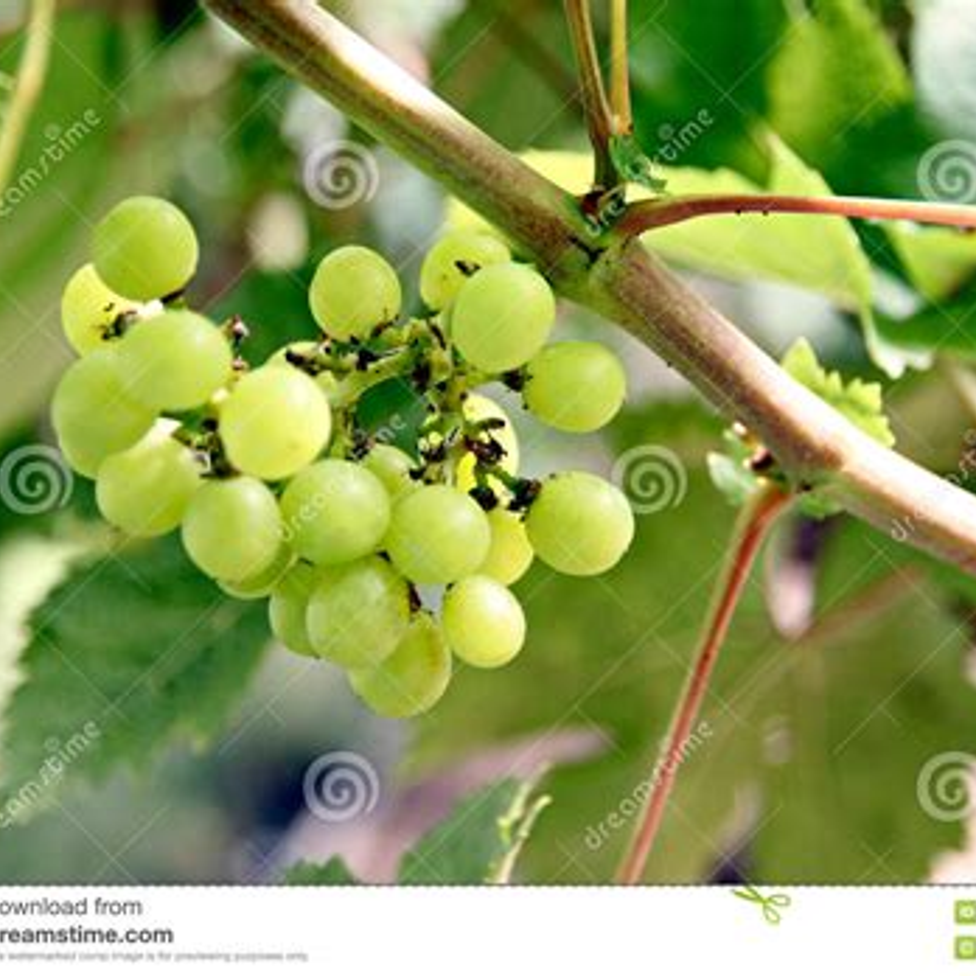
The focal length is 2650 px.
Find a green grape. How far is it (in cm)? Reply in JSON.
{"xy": [96, 413], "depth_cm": 39.5}
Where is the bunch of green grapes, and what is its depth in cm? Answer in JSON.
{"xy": [332, 472], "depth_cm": 39.1}
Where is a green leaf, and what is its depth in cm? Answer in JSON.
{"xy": [739, 234], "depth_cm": 50.9}
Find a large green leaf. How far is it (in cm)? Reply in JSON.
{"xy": [741, 722], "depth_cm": 59.3}
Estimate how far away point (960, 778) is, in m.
0.587
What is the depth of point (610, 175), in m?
0.393
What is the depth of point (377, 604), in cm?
39.8
